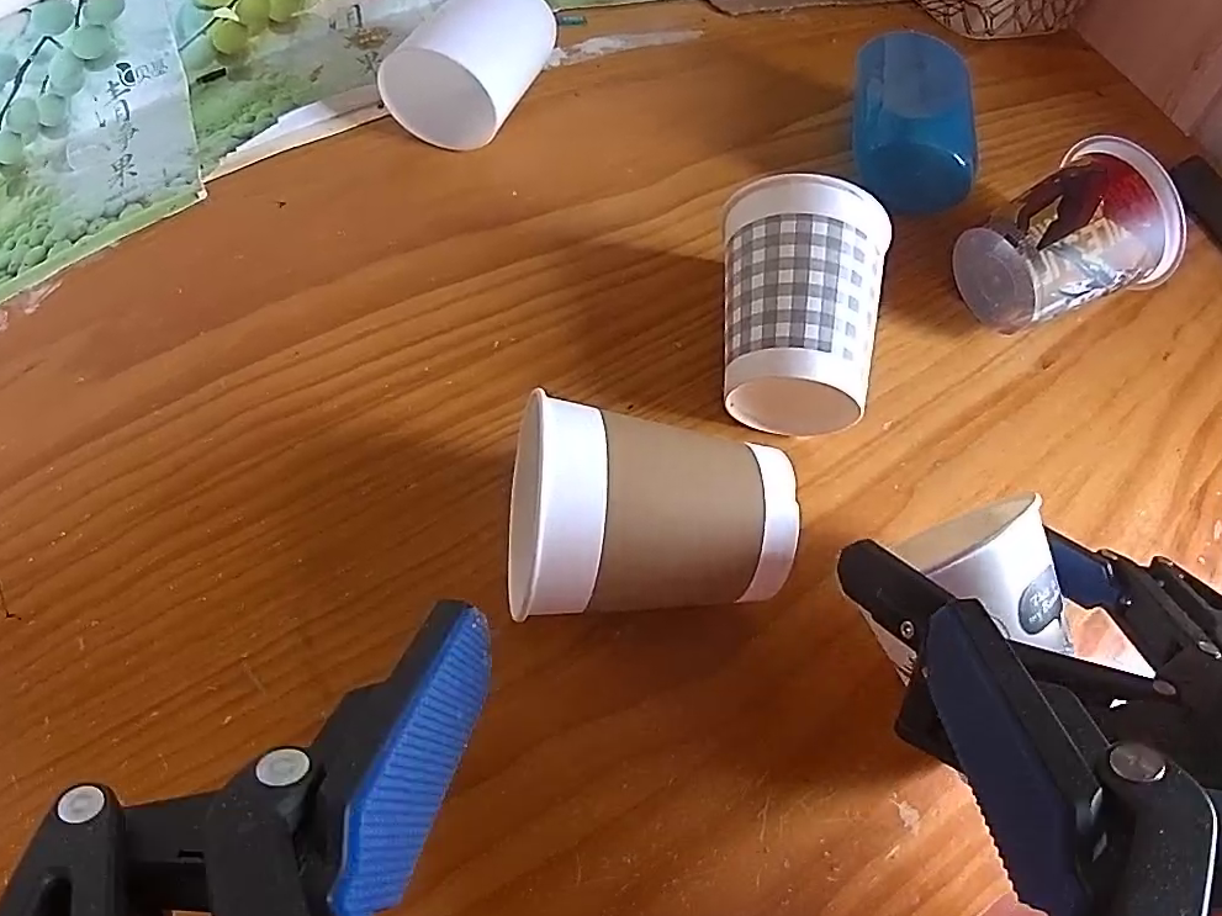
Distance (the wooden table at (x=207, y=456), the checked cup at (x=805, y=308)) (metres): 0.23
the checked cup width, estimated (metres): 0.06
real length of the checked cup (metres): 0.10
